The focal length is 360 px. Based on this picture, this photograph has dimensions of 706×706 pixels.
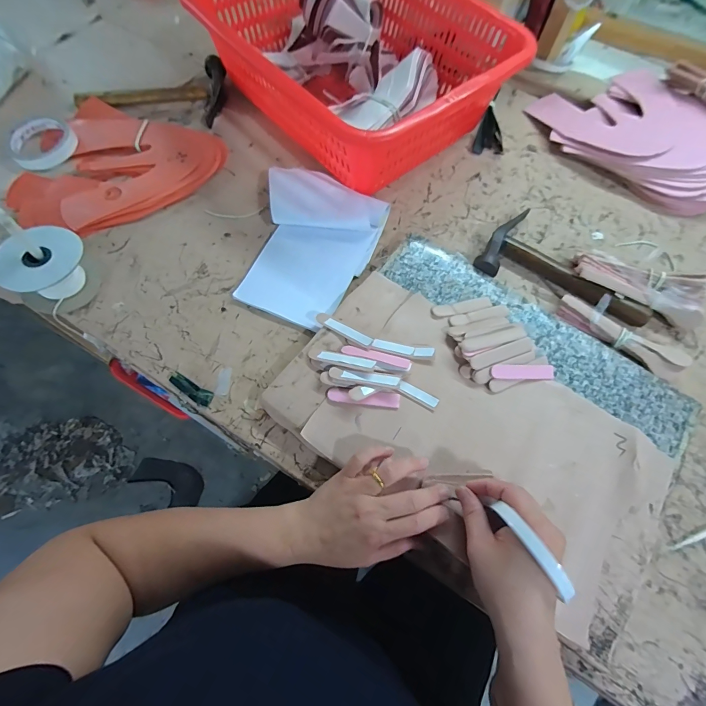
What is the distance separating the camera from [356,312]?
0.44 m

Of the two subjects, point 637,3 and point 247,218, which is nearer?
point 247,218

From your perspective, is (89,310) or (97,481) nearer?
(89,310)

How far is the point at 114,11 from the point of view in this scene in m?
0.69

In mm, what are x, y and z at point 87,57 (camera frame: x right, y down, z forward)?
(-464, -515, 643)

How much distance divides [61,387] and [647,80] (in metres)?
1.56

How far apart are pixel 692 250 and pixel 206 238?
67.8 cm

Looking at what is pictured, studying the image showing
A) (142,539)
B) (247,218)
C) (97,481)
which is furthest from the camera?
(97,481)

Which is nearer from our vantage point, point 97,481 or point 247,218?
point 247,218

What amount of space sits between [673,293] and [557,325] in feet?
0.49

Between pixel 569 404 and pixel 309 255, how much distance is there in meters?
0.36

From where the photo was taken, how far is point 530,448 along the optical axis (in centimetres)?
38.0

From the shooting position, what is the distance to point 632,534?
349 millimetres

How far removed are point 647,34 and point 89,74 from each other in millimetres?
969

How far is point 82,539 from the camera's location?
304mm

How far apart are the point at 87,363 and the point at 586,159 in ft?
4.48

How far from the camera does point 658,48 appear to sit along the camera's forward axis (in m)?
0.64

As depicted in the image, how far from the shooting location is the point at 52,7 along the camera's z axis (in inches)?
25.55

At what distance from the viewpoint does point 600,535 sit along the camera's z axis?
1.141 ft

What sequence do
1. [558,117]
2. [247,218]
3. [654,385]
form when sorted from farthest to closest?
[558,117]
[247,218]
[654,385]

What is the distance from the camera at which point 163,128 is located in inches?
21.72

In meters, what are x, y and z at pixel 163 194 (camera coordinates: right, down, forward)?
(-0.264, -0.221, 0.512)

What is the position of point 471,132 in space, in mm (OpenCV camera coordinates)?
(191, -355, 586)
